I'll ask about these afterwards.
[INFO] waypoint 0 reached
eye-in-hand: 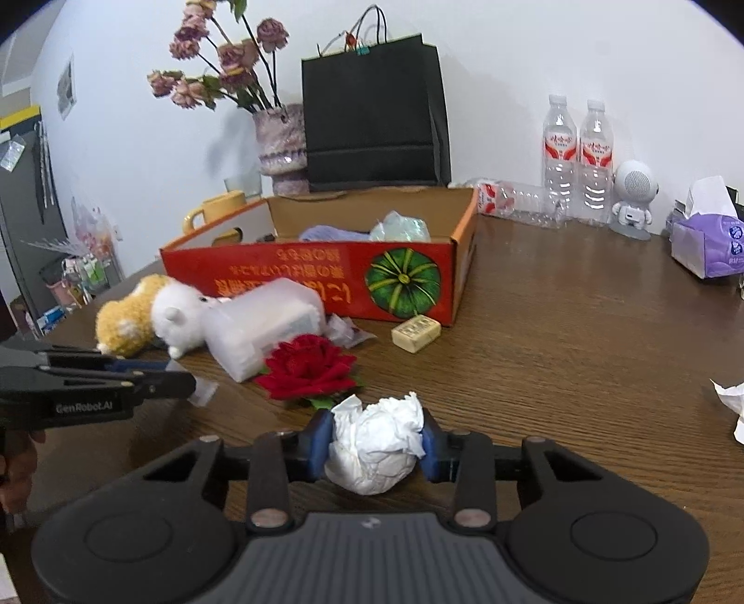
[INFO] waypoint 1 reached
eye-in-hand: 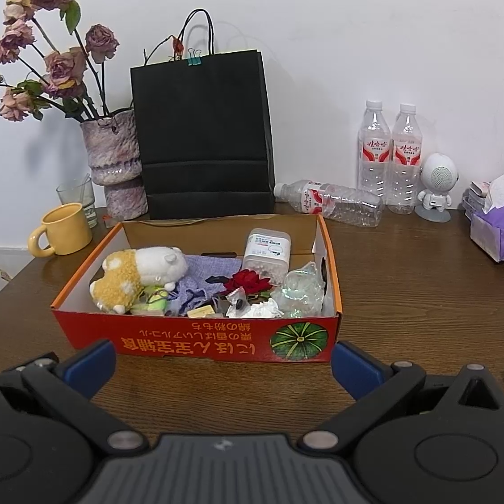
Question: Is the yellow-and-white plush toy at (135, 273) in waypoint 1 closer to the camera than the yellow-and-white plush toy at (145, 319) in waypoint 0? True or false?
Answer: false

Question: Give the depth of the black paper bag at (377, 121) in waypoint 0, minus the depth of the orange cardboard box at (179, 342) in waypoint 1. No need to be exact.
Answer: 6 in

